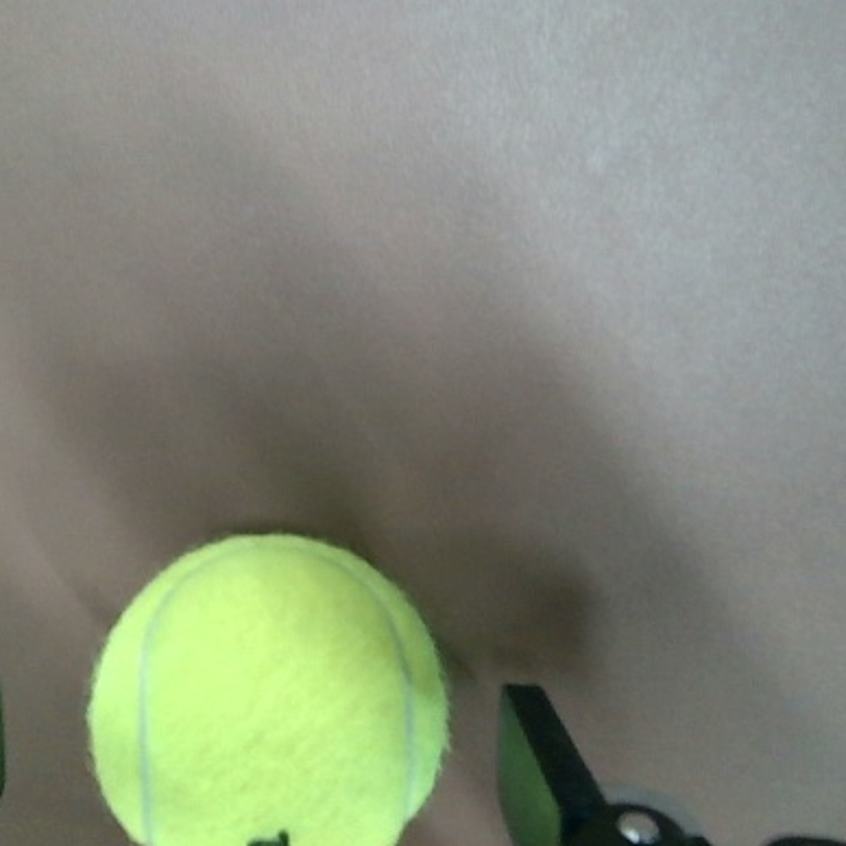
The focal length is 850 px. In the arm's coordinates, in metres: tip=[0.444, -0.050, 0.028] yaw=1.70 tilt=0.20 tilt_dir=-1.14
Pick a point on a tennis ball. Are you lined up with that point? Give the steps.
Tennis ball: pixel (269, 705)
Going straight down, the gripper lands at: (259, 705)
Error right in the image ≈ 0.008 m
Error up in the image ≈ 0.013 m
Image right, in the arm's axes = (cos(yaw), sin(yaw)) = (cos(1.70), sin(1.70)) = (-0.129, 0.992)
Image up, in the arm's axes = (-sin(yaw), cos(yaw)) = (-0.992, -0.129)
Move = error right × image right + error up × image up = 0.008 × (-0.129, 0.992) + 0.013 × (-0.992, -0.129) = (-0.014, 0.006) m
New position = tip + move = (0.444, -0.050) + (-0.014, 0.006) = (0.430, -0.044) m
Distance to move = √((-0.014)² + 0.006²) = 0.015 m
Lined up (within 0.02 m)? 0.015 < 0.02, so yes
